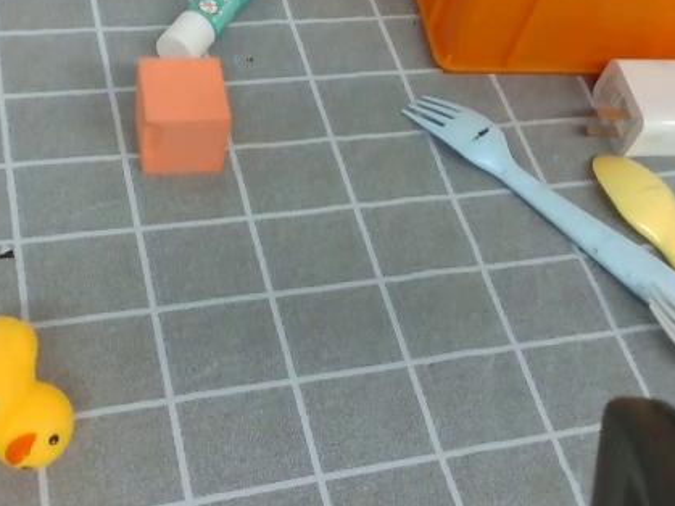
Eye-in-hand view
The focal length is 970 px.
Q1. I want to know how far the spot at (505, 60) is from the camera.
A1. 503 mm.

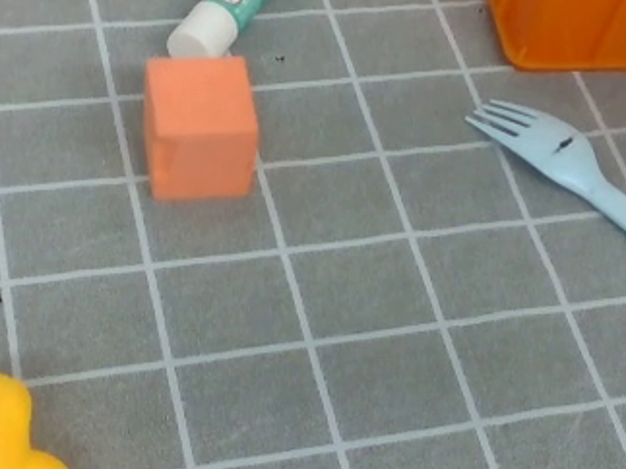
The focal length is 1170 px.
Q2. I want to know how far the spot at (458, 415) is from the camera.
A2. 397 mm.

